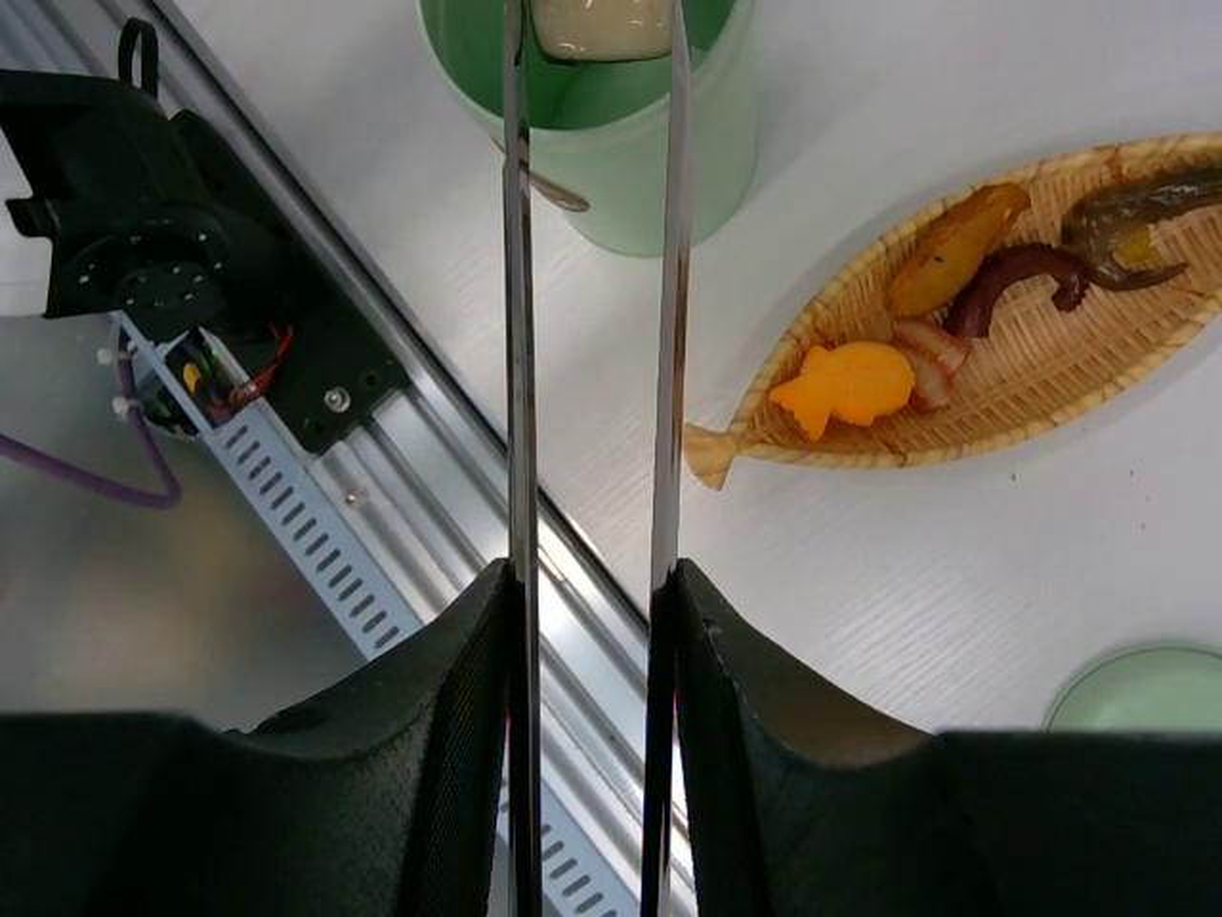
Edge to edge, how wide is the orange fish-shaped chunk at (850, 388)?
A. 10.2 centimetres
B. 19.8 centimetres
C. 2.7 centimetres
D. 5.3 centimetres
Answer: D.
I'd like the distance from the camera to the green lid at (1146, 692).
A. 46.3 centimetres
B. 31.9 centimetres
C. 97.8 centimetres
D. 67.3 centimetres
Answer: B.
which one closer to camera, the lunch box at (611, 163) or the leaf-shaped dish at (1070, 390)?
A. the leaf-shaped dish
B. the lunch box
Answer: B.
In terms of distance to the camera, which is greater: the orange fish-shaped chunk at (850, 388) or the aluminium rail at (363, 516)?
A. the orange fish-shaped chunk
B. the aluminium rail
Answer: B.
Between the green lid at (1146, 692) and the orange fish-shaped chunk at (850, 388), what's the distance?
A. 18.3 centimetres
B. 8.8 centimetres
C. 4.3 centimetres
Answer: A.
